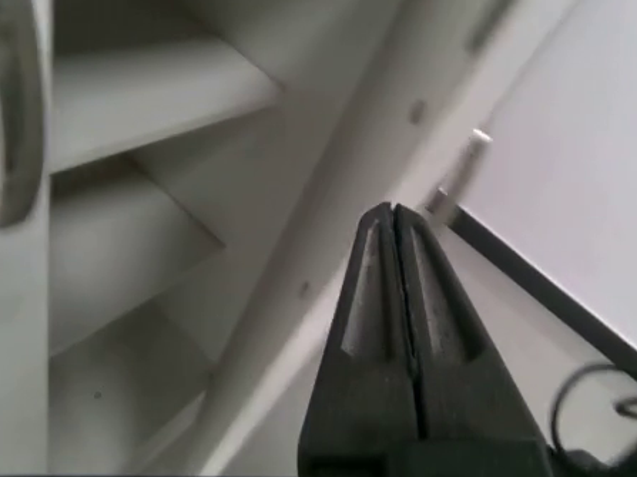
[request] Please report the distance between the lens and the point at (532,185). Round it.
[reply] 1.12 m
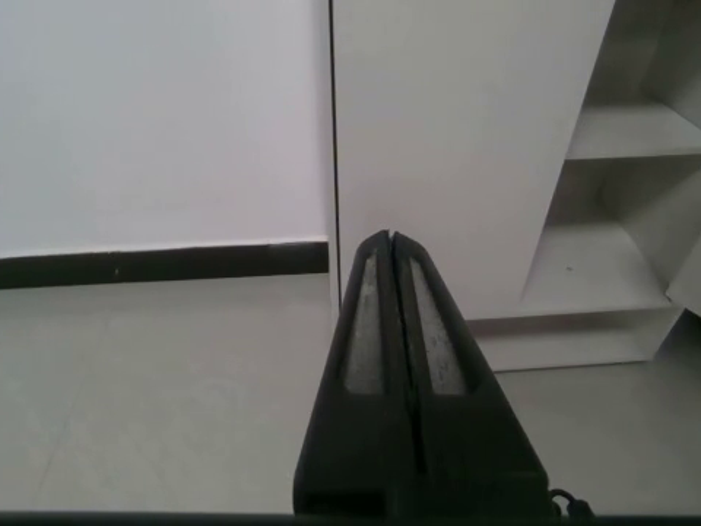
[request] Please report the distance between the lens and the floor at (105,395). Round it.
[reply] 0.62 m
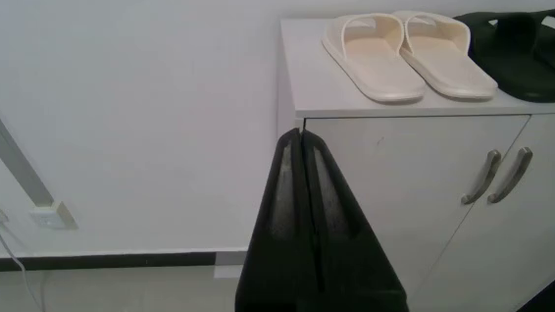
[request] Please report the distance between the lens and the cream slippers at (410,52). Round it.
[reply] 0.34 m
